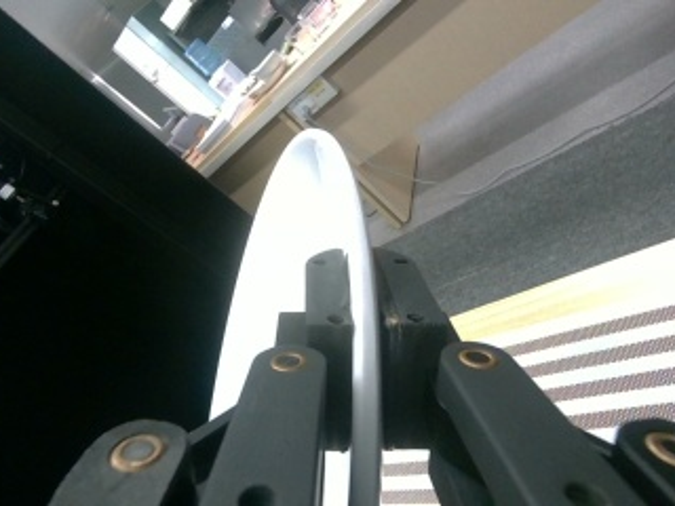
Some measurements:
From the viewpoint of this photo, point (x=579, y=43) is 1825 mm away.
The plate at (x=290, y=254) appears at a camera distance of 189 mm.
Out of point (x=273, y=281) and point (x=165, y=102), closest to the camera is point (x=273, y=281).
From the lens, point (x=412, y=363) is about 83 mm away.
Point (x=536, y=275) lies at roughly 1249 mm from the camera.
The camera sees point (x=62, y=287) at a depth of 1315 mm.
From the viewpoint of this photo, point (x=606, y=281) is 368 mm away.
